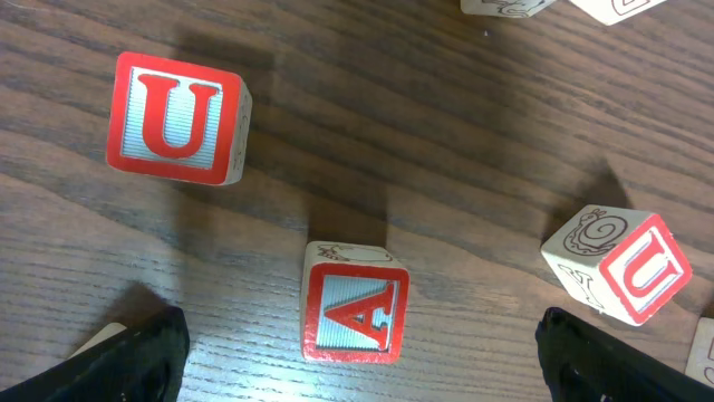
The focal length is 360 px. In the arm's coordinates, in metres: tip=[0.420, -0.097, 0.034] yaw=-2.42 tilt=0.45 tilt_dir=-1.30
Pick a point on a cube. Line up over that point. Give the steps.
Cube: pixel (355, 278)
Going straight down, the gripper lands at: (348, 315)
Error right in the picture ≈ 0.001 m
Error up in the picture ≈ 0.011 m
Picture right, in the arm's axes = (cos(yaw), sin(yaw)) = (cos(-2.42), sin(-2.42)) = (-0.751, -0.661)
Picture up, in the arm's axes = (-sin(yaw), cos(yaw)) = (0.661, -0.751)
Move = error right · picture right + error up · picture up = 0.001 · (-0.751, -0.661) + 0.011 · (0.661, -0.751) = (0.007, -0.009) m
Goal = tip + move = (0.420, -0.097) + (0.007, -0.009) = (0.427, -0.106) m
Length of the move = √(0.007² + (-0.009)²) = 0.011 m
Lined up before the move (within 0.02 m)? 0.011 < 0.02, so yes
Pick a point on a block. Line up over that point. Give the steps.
Block: pixel (182, 102)
Going straight down, the gripper lands at: (348, 315)
Error right in the picture ≈ -0.044 m
Error up in the picture ≈ 0.059 m
Picture right, in the arm's axes = (cos(yaw), sin(yaw)) = (cos(-2.42), sin(-2.42)) = (-0.751, -0.661)
Picture up, in the arm's axes = (-sin(yaw), cos(yaw)) = (0.661, -0.751)
Move = error right · picture right + error up · picture up = -0.044 · (-0.751, -0.661) + 0.059 · (0.661, -0.751) = (0.072, -0.015) m
Goal = tip + move = (0.420, -0.097) + (0.072, -0.015) = (0.492, -0.112) m
Length of the move = √(0.072² + (-0.015)²) = 0.074 m
Lined up before the move (within 0.02 m)? 0.074 ≥ 0.02, so no
